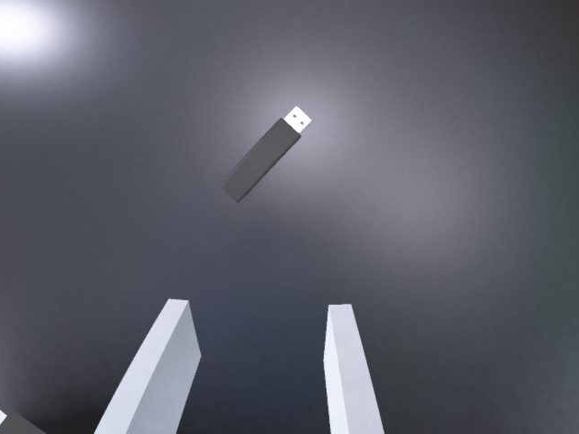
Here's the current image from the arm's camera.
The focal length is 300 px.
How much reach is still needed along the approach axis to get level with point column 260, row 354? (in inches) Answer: Approximately 1.6 inches.
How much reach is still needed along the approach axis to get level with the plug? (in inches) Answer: Approximately 1.5 inches.
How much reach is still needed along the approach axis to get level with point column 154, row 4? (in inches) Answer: Approximately 1.9 inches.
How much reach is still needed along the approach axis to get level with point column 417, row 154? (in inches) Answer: Approximately 1.6 inches.
